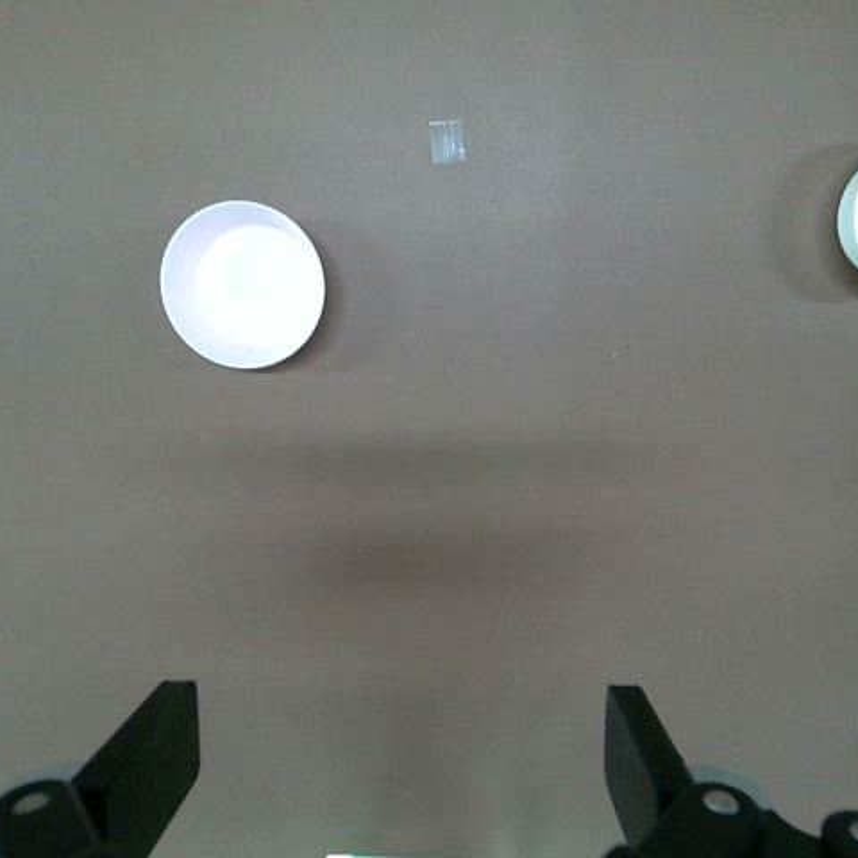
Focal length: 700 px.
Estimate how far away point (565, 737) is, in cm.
63.3
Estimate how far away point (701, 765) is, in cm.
63.8
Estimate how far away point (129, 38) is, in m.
0.507
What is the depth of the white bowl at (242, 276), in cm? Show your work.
Actual span ≈ 12.2 cm
Edges: (182, 224), (302, 344)
Apparent span = √((302 - 182)² + (344 - 224)²) = 170 px
Distance = focal length · actual span / apparent span = 700 · 12.2 / 170 = 50.2 cm
